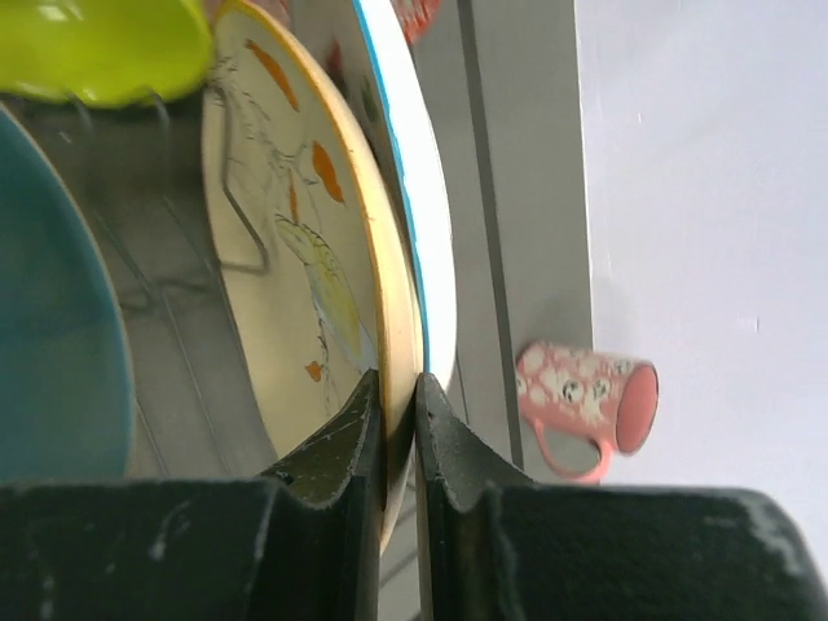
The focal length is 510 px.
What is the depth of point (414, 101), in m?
0.138
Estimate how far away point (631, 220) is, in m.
0.545
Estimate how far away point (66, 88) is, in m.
0.233
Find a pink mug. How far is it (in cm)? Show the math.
Location: (599, 397)
Endpoints: (519, 404), (649, 429)
Size in pixels = sqrt((649 - 519)**2 + (429 - 404)**2) = 132 px
Real size ~ 12.4 cm
Depth = focal length * real size / size in pixels = 510 * 12.4 / 132 = 47.9 cm
